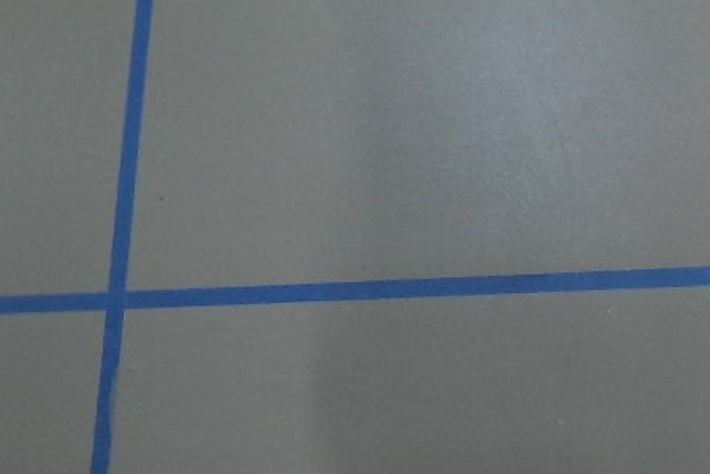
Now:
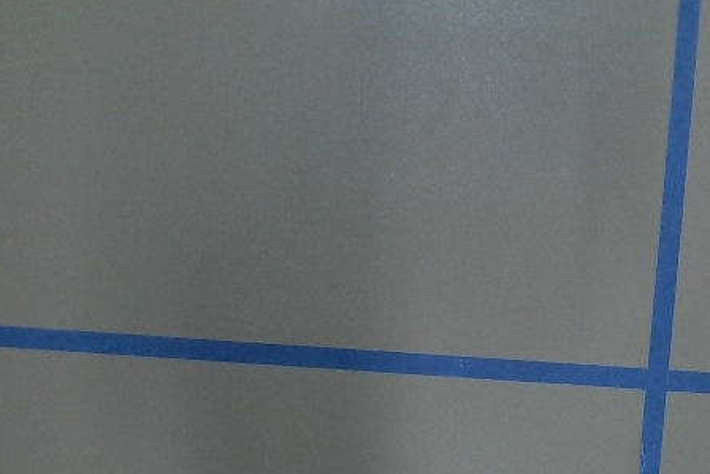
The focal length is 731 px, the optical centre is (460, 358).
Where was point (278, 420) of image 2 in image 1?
[543, 342]
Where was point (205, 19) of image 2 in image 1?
[451, 26]
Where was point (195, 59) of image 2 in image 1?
[445, 55]
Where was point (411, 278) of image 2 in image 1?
[650, 204]
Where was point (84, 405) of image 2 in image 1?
[366, 345]
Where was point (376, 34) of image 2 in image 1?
[593, 17]
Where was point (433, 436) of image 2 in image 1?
[692, 342]
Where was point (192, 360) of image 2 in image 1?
[460, 296]
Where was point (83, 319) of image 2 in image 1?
[362, 271]
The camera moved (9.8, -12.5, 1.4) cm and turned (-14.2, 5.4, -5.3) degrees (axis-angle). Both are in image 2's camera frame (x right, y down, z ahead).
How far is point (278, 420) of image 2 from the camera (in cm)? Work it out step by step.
In image 1: (543, 342)
Lens distortion: small
Without the rotation = (543, 342) rotated by (14.2, -5.4, 5.3) degrees = (485, 162)
Shift in y = 162 − 420 = -258 px
Pixels from centre = 162 − 358 = -196 px
Depth = (focal length × move down − pixels from centre × move ahead) ÷ shift = (731 × (-12.5) − (-196) × 1.4) ÷ (-258) = (-9137.5 − (-274.4)) ÷ (-258) = -8863.1 ÷ (-258) = 34.4 cm
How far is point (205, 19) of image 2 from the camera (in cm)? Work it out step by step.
In image 1: (451, 26)
Lens distortion: small
Without the rotation = (451, 26) rotated by (14.2, -5.4, 5.3) degrees = (420, -231)
Shift in y = -231 − 19 = -250 px
Pixels from centre = -231 − 358 = -589 px
Depth = (focal length × move down − pixels from centre × move ahead) ÷ shift = (731 × (-12.5) − (-589) × 1.4) ÷ (-250) = (-9137.5 − (-824.6)) ÷ (-250) = -8312.9 ÷ (-250) = 33.3 cm
